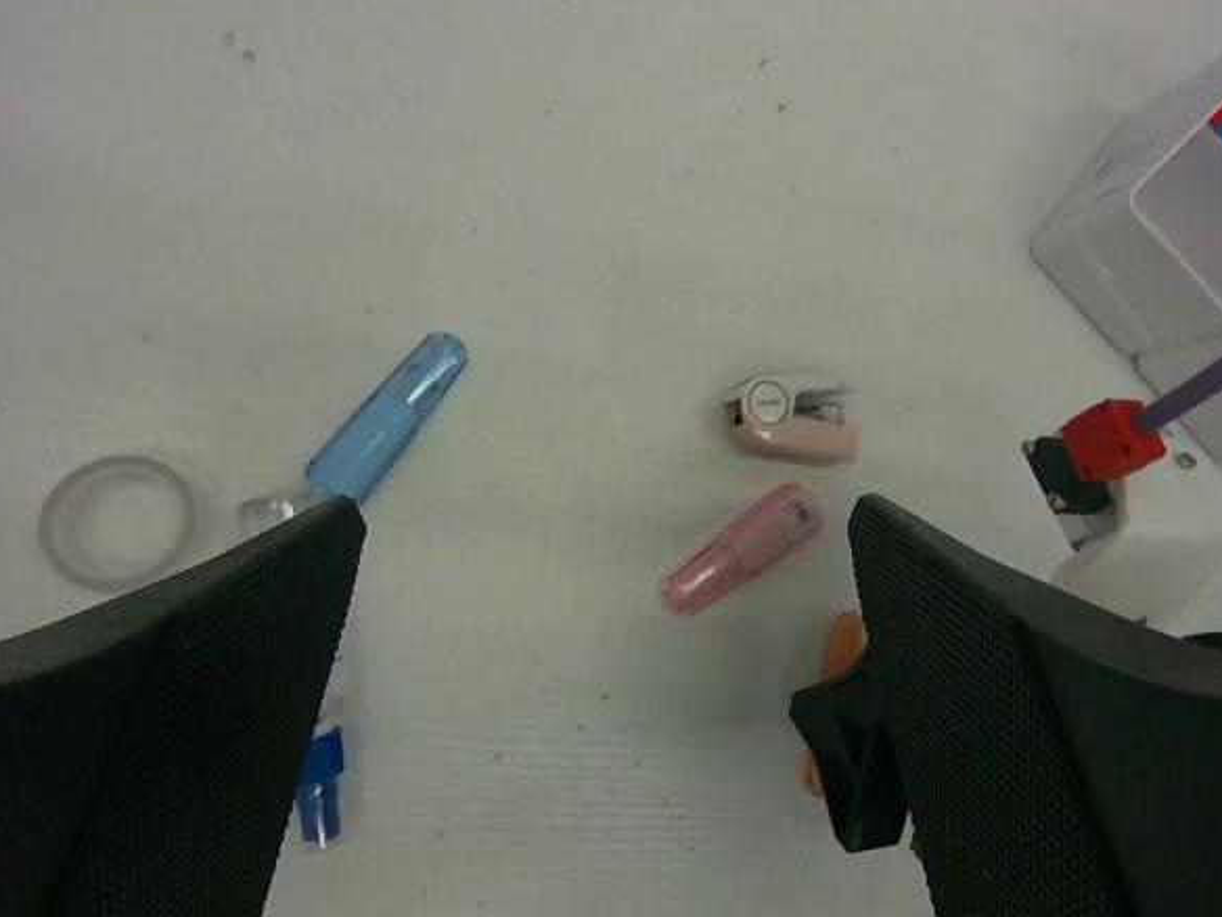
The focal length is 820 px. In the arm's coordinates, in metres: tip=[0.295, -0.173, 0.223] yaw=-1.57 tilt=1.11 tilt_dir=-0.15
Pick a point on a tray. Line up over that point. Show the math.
Tray: pixel (1183, 227)
Where the gripper would land: (470, 594)
Error right in the image ~ 0.366 m
Error up in the image ~ 0.195 m
Image right, in the arm's axes = (cos(yaw), sin(yaw)) = (cos(-1.57), sin(-1.57)) = (0.001, -1.000)
Image up, in the arm's axes = (-sin(yaw), cos(yaw)) = (1.000, 0.001)
Move = error right * image right + error up * image up = 0.366 * (0.001, -1.000) + 0.195 * (1.000, 0.001) = (0.195, -0.366) m
Target = tip + move = (0.295, -0.173) + (0.195, -0.366) = (0.490, -0.539) m
Length of the move = sqrt(0.195**2 + (-0.366)**2) = 0.415 m
Lined up already (within 0.02 m)? 0.415 >= 0.02, so no
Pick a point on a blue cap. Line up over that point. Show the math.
Blue cap: pixel (390, 415)
Where the gripper would land: (470, 594)
Error right in the image ~ -0.038 m
Error up in the image ~ 0.071 m
Image right, in the arm's axes = (cos(yaw), sin(yaw)) = (cos(-1.57), sin(-1.57)) = (0.001, -1.000)
Image up, in the arm's axes = (-sin(yaw), cos(yaw)) = (1.000, 0.001)
Move = error right * image right + error up * image up = -0.038 * (0.001, -1.000) + 0.071 * (1.000, 0.001) = (0.071, 0.038) m
Target = tip + move = (0.295, -0.173) + (0.071, 0.038) = (0.366, -0.135) m
Length of the move = sqrt(0.071**2 + 0.038**2) = 0.081 m
Lined up already (within 0.02 m)? 0.081 >= 0.02, so no
